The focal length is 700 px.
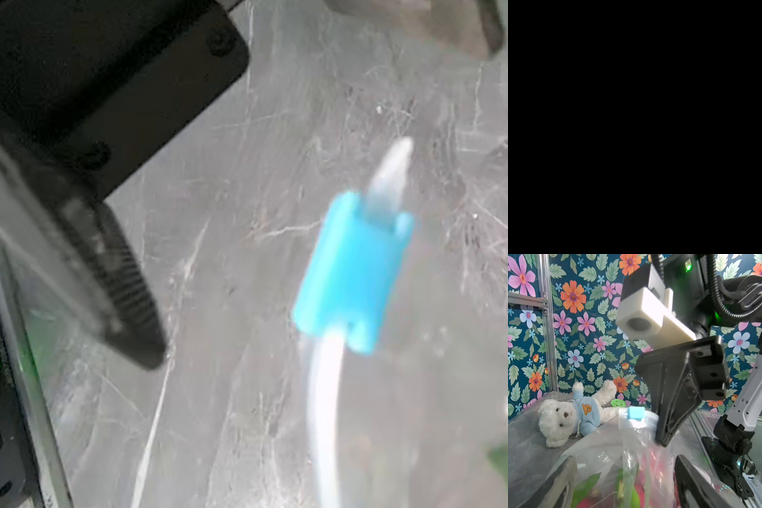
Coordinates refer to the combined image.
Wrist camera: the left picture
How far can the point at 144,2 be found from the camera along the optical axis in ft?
0.54

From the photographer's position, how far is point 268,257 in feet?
1.56

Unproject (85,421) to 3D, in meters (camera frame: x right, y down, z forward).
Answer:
(-0.110, 0.104, 0.505)

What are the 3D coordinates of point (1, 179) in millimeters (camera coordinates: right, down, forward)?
(-41, -12, 121)

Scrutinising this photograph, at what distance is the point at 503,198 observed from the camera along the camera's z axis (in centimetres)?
40.3

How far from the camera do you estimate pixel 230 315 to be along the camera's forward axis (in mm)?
476

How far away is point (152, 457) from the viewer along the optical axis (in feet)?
1.53

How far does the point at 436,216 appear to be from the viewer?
1.382ft

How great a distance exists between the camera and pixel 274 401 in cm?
43.4

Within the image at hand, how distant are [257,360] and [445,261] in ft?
0.43

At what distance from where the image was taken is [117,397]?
49.9 centimetres

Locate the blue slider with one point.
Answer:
(356, 271)
